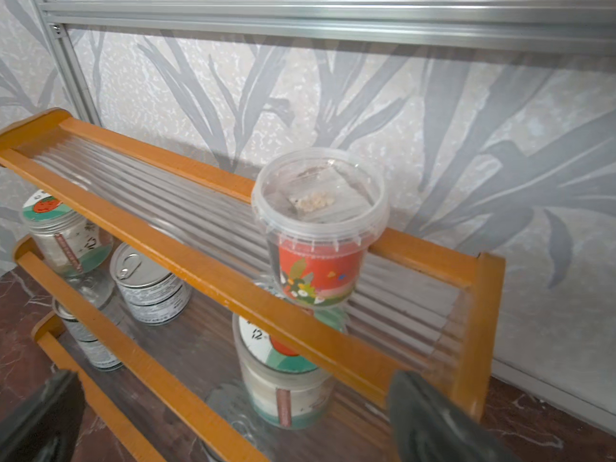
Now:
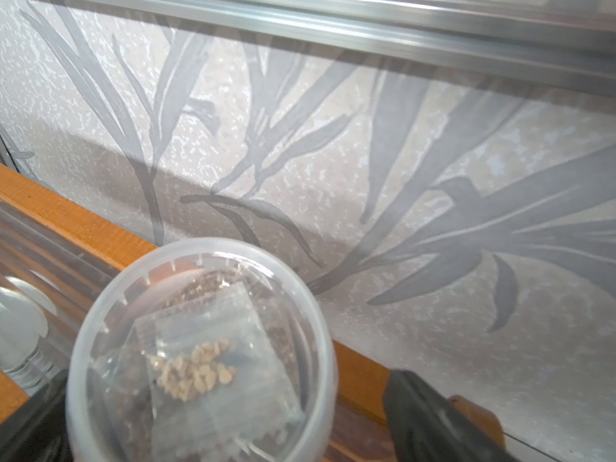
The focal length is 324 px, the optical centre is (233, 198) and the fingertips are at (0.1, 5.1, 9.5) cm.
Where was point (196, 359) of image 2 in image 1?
[313, 197]
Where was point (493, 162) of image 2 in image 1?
[533, 125]
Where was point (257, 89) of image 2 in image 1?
[326, 85]
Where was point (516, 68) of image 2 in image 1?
[543, 44]
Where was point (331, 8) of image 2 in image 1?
[386, 15]
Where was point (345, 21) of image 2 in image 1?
[399, 23]
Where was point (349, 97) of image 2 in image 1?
[403, 82]
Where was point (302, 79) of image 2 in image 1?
[363, 72]
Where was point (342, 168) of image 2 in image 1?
[399, 144]
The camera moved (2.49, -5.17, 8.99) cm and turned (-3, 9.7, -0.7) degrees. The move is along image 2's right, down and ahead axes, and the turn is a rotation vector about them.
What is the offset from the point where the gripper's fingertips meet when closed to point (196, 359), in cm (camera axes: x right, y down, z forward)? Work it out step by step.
Match in image 1: (313, 197)
Lens distortion: small
Without the rotation = (313, 197) rotated by (3, -9.7, 0.7) degrees = (257, 181)
Disparity in y = 181 - 359 = -178 px
Pixels from centre = 181 - 198 = -17 px
Depth = (focal length · move down - pixels from centre · move ahead) / disparity = (324 · (-5.17) - (-17) · 8.99) / (-178) = (-1675.08 - (-152.83)) / (-178) = -1522.25 / (-178) = 8.6 cm
Right of the camera ≈ -1.0 cm
Down from the camera ≈ 4.0 cm
From the fingertips = (right, down, depth) - fingertips = (-1.0, 4.0, 8.6) - (0.1, 5.1, 9.5) = (-1.1, -1.1, -0.9) cm
Is that point where the fingertips would close? maybe
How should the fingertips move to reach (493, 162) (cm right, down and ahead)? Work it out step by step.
Match in image 1: (533, 125)
Lens distortion: small
Without the rotation = (533, 125) rotated by (3, -9.7, 0.7) degrees = (448, 120)
Disparity in x = 448 - 493 = -45 px
Pixels from centre = 448 - 233 = 215 px
Depth = (focal length · move right - pixels from centre · move ahead) / disparity = (324 · 2.49 - 215 · 8.99) / (-45) = (806.76 - 1932.85) / (-45) = -1126.09 / (-45) = 25.0 cm
Right of the camera ≈ 20.2 cm
Down from the camera ≈ -2.6 cm
From the fingertips = (right, down, depth) - fingertips = (20.2, -2.6, 25.0) - (0.1, 5.1, 9.5) = (20.1, -7.7, 15.5) cm
Is that point where the fingertips would close? no
